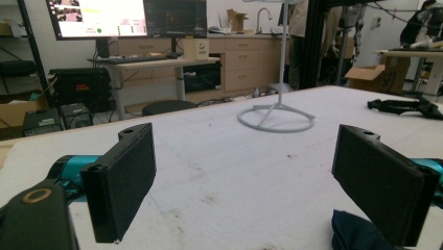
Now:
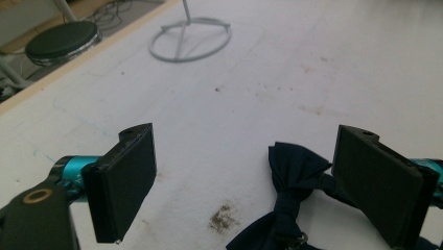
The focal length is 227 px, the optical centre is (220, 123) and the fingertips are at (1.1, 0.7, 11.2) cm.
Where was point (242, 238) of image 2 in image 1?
out of view
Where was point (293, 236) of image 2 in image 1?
out of view
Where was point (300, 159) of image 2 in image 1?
[370, 234]
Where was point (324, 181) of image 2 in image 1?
out of view
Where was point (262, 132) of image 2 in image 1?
[327, 200]
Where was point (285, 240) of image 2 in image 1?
out of view
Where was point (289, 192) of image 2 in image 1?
out of view
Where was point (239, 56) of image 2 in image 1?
[318, 140]
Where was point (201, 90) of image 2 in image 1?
[273, 152]
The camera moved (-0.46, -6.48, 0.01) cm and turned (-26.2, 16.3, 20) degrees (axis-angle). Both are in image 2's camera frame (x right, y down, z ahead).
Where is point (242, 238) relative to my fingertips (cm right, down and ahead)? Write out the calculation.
Same point in image 1: out of view, so can't triangulate
Depth by eye ≈ 15.6 cm
Right of the camera = (x - centre x) · depth / focal length = (242 - 220) · 15.6 / 227 = 1.5 cm
Down from the camera = (y - centre y) · depth / focal length = (238 - 123) · 15.6 / 227 = 7.9 cm
From the fingertips = (right, down, depth) - fingertips = (1.5, 7.9, 15.6) - (1.1, 0.7, 11.2) = (0.4, 7.2, 4.4) cm
Between the fingers? no
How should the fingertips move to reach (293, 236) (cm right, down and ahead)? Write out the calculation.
Same point in image 1: out of view, so can't triangulate
Depth by eye ≈ 14.4 cm
Right of the camera = (x - centre x) · depth / focal length = (293 - 220) · 14.4 / 227 = 4.6 cm
Down from the camera = (y - centre y) · depth / focal length = (236 - 123) · 14.4 / 227 = 7.2 cm
From the fingertips = (right, down, depth) - fingertips = (4.6, 7.2, 14.4) - (1.1, 0.7, 11.2) = (3.5, 6.5, 3.2) cm
Between the fingers? no
